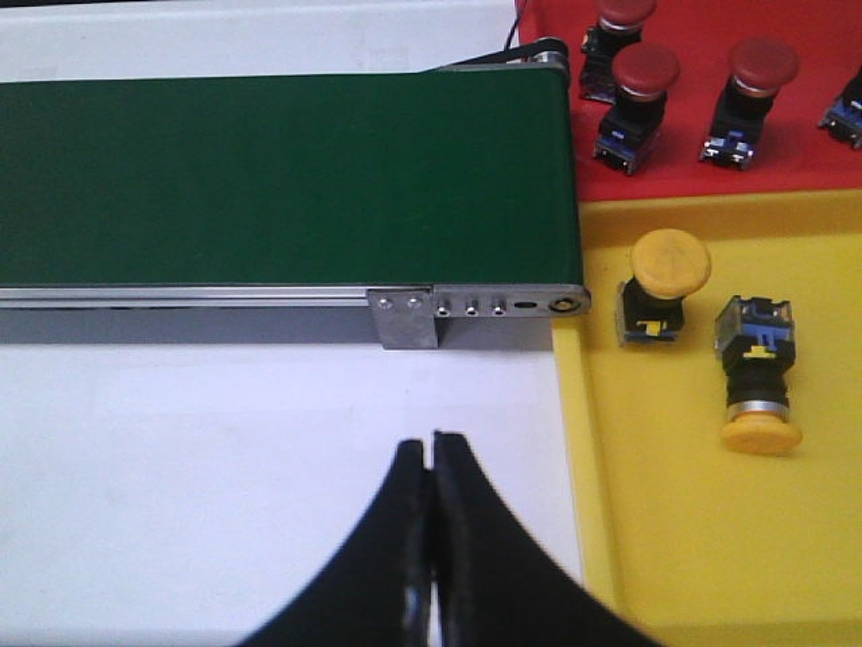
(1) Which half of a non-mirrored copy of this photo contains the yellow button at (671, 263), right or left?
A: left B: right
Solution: B
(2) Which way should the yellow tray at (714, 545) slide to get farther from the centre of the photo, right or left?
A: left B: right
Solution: B
